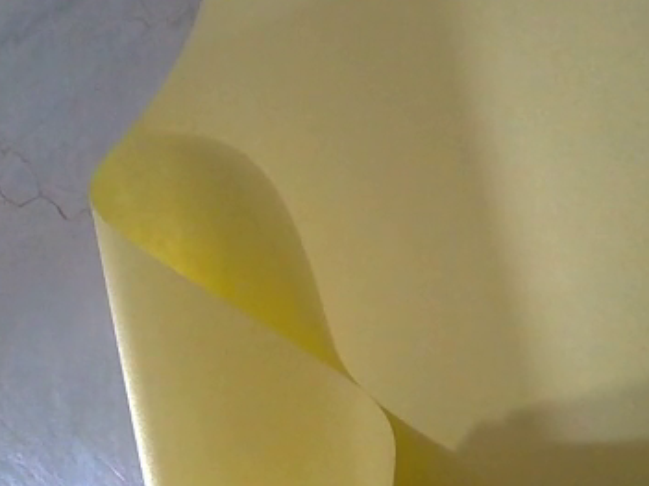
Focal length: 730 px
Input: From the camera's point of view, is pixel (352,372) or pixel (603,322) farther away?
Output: pixel (352,372)
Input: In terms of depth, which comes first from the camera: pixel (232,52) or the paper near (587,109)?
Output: the paper near (587,109)
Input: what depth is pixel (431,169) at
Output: 8.7 centimetres
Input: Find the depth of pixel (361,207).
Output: 9.5 centimetres
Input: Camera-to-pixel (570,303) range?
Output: 7.5 centimetres
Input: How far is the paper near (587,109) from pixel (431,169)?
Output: 1.9 centimetres
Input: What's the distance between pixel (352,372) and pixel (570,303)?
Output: 3.2 centimetres
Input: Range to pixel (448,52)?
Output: 8.7 centimetres
